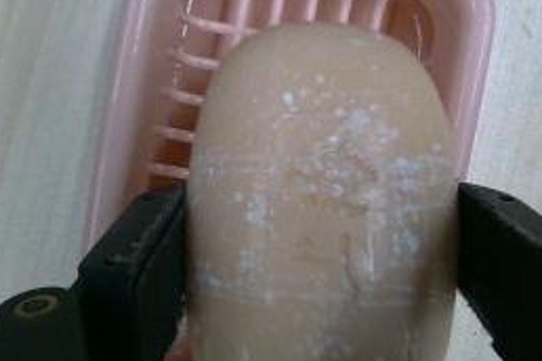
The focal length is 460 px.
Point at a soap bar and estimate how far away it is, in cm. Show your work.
Position in the image: (322, 185)
Endpoints: (188, 230), (454, 230)
Size in the image = 454 − 188 = 266 px
Actual size ≈ 4.9 cm
Distance from the camera = focal length × actual size / size in the image = 460 × 4.9 / 266 = 8.5 cm
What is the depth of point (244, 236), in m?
0.078
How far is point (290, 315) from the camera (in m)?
0.075
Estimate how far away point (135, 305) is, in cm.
6.6
